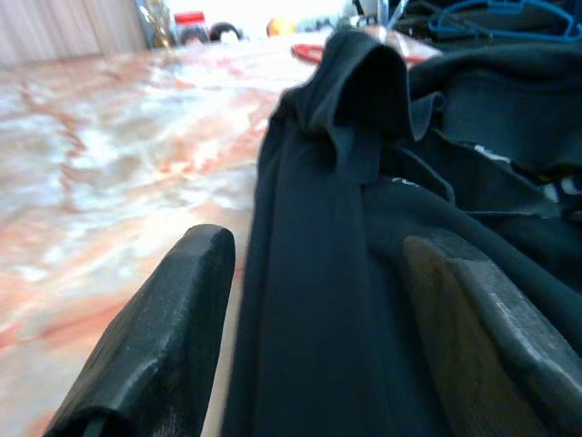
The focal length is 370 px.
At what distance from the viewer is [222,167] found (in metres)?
0.331

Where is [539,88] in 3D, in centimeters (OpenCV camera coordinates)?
(14.7, -7.8, 21.8)

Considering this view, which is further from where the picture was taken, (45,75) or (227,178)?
(45,75)

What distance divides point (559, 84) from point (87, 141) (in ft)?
1.401

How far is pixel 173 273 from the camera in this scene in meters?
0.070

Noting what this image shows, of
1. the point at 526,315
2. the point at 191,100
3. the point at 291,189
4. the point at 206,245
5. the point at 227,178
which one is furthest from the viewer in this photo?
the point at 191,100

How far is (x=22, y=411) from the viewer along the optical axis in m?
0.166

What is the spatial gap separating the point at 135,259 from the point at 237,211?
0.078 metres

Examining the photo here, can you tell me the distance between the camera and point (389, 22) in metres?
0.833

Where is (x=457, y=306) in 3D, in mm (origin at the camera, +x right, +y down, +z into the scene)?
(31, 17, 69)

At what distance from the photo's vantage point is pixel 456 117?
235 millimetres

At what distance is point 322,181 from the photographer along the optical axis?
193 millimetres

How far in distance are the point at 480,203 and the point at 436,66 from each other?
0.111 meters

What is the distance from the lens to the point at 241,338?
14.7 cm

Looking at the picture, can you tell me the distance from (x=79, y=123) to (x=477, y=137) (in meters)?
0.447

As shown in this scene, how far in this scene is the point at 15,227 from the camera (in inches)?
11.07

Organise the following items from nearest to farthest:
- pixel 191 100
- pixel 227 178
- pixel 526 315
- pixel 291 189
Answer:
1. pixel 526 315
2. pixel 291 189
3. pixel 227 178
4. pixel 191 100

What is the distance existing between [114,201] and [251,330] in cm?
20.8

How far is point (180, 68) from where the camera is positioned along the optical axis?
2.053 feet

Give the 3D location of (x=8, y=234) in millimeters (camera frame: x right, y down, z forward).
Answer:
(-215, 12, 274)

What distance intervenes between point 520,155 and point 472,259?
17.4 centimetres

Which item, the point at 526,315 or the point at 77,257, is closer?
the point at 526,315
